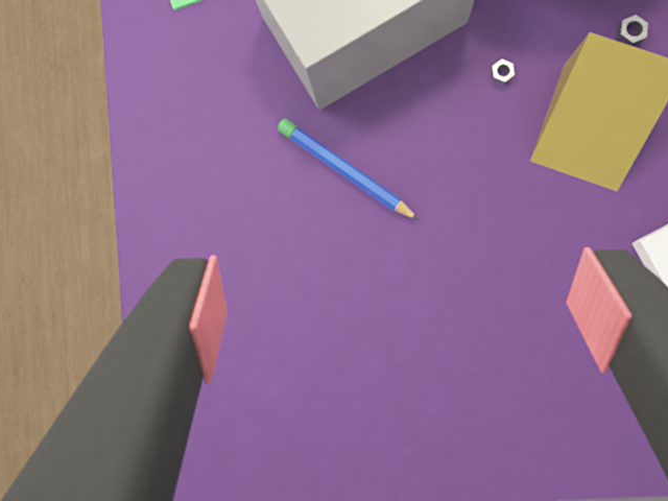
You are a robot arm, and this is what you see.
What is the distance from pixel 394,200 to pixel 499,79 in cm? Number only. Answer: 10.4
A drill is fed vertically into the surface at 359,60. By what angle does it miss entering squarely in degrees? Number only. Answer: 90
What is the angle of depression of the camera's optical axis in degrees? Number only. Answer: 83
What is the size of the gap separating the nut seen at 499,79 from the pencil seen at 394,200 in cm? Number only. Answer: 9.9
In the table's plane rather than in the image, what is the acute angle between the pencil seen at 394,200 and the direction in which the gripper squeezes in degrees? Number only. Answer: 37
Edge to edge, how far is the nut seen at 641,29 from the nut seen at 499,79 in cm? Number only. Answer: 7.1
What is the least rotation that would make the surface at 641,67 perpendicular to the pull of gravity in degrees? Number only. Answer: 32
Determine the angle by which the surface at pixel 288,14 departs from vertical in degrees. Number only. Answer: 90
